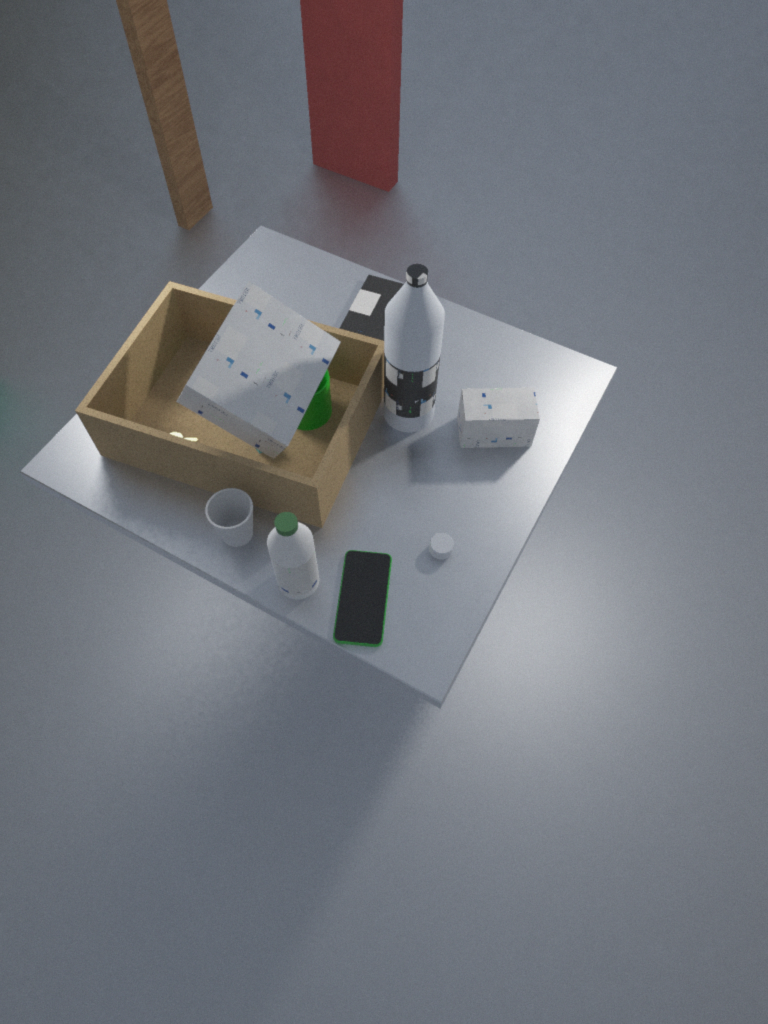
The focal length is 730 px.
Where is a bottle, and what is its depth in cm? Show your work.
Pixel: (412, 353)
Edge pixels: (384, 347), (440, 348)
Size in pixels = sqrt((440 - 384)^2 + (348 - 347)^2) = 56 px
True size ≈ 8.4 cm
Depth = focal length * true size / size in pixels = 730 * 8.4 / 56 = 109.5 cm
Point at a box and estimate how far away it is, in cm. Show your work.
Pixel: (497, 417)
Edge pixels: (457, 418), (539, 418)
Size in pixels = 539 - 457 = 82 px
True size ≈ 13.2 cm
Depth = focal length * true size / size in pixels = 730 * 13.2 / 82 = 117.5 cm
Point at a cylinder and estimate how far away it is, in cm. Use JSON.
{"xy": [441, 546], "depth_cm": 111.7}
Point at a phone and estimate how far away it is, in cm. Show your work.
Pixel: (363, 598)
Edge pixels: (339, 595), (386, 601)
Size in pixels = sqrt((386 - 339)^2 + (601 - 595)^2) = 47 px
True size ≈ 7.0 cm
Depth = focal length * true size / size in pixels = 730 * 7.0 / 47 = 108.7 cm
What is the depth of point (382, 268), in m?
2.534
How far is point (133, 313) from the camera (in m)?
2.414
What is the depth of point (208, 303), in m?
1.252
